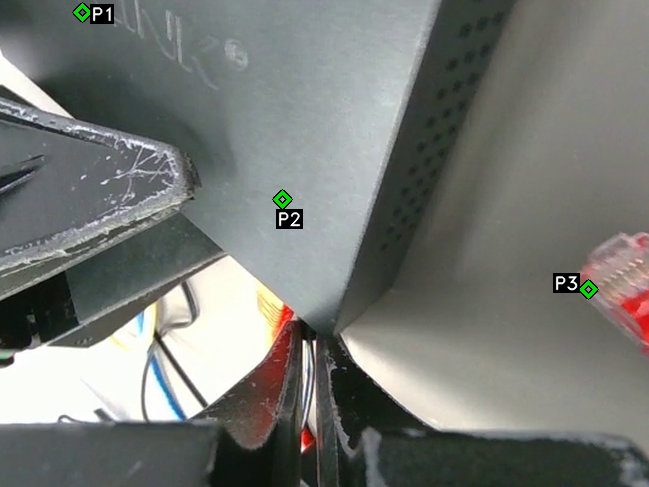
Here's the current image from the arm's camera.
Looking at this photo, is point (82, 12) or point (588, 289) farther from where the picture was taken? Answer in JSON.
{"result": "point (82, 12)"}
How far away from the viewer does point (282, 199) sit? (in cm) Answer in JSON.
{"result_cm": 10.0}
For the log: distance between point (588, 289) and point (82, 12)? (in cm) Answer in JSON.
{"result_cm": 13.8}
